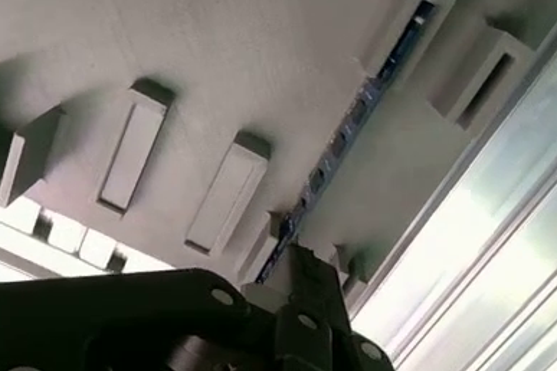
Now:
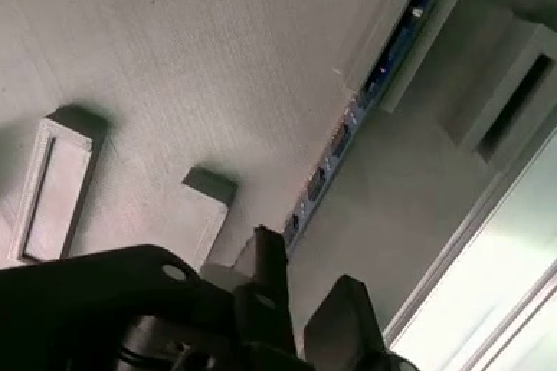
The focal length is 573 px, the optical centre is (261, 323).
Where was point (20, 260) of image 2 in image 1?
[97, 203]
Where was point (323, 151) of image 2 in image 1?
[342, 120]
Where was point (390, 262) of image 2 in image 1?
[388, 209]
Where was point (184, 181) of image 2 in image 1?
[233, 141]
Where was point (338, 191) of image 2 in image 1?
[356, 151]
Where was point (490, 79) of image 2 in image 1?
[469, 70]
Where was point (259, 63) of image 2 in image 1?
[297, 51]
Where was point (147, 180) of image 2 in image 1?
[202, 140]
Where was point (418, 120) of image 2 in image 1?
[414, 98]
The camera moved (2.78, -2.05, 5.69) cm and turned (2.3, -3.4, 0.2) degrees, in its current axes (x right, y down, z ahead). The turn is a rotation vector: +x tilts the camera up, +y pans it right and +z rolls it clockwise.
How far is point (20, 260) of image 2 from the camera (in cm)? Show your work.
Same point in image 1: (97, 203)
Lens distortion: small
With the camera's turn undone = (97, 203) rotated by (-2.3, 3.4, -0.2) degrees = (134, 229)
Shift in x = 134 - 20 = 114 px
Pixels from centre = 134 - 261 = -127 px
Depth = (focal length × move right - pixels from centre × move ahead) / shift = (573 × 2.78 - (-127) × 5.69) / 114 = (1592.94 - (-722.63)) / 114 = 2315.57 / 114 = 20.3 cm
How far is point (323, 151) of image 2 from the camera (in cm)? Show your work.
Same point in image 1: (342, 120)
Lens distortion: small
With the camera's turn undone = (342, 120) rotated by (-2.3, 3.4, -0.2) degrees = (375, 143)
Shift in x = 375 - 323 = 52 px
Pixels from centre = 375 - 261 = 114 px
Depth = (focal length × move right - pixels from centre × move ahead) / shift = (573 × 2.78 - 114 × 5.69) / 52 = (1592.94 - 648.66) / 52 = 944.28 / 52 = 18.2 cm
